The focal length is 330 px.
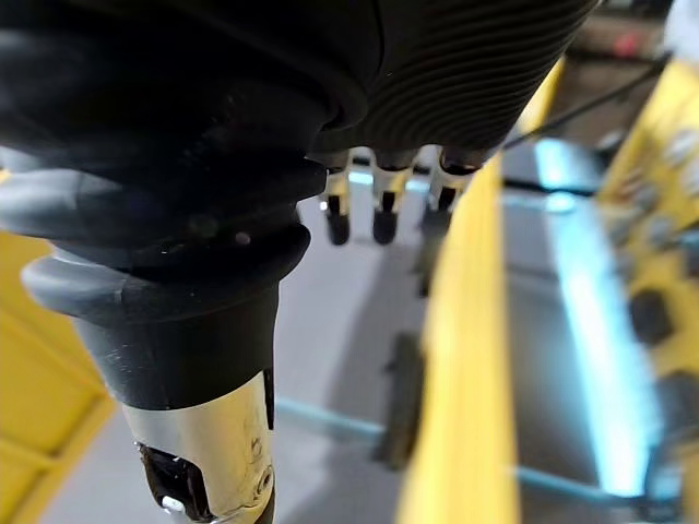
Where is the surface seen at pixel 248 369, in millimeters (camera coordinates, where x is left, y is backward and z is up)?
(21, -74, -21)

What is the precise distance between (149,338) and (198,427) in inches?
0.99

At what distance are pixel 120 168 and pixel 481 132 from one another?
75mm

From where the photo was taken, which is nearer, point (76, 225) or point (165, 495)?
point (76, 225)

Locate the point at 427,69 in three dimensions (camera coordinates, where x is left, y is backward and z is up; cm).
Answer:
(-1.6, -6.4, 3.9)

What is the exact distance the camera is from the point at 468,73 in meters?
0.065

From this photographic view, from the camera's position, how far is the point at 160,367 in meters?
0.063

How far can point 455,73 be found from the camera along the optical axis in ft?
0.213

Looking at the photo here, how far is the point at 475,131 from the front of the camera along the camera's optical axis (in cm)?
8.0

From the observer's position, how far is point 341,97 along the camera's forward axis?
0.209 feet

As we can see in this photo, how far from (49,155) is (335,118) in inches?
1.90

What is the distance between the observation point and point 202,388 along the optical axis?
2.70 inches

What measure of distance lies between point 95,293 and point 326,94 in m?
0.052

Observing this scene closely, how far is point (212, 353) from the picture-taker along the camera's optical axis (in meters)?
0.065

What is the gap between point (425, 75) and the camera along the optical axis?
65 mm

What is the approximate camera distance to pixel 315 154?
0.099 m

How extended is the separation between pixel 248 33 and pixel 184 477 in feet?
0.293

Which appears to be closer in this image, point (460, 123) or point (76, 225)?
point (76, 225)

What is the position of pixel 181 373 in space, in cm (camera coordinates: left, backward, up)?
(3.1, -6.5, -1.9)
